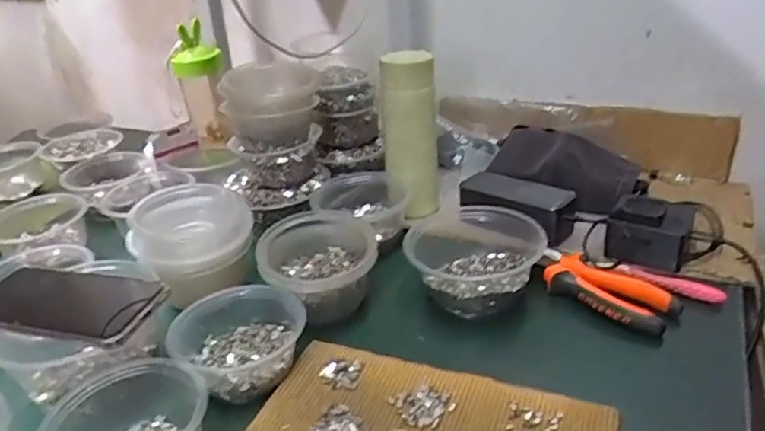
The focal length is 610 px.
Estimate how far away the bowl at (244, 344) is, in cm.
54.3
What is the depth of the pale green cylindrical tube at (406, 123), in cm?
75.2
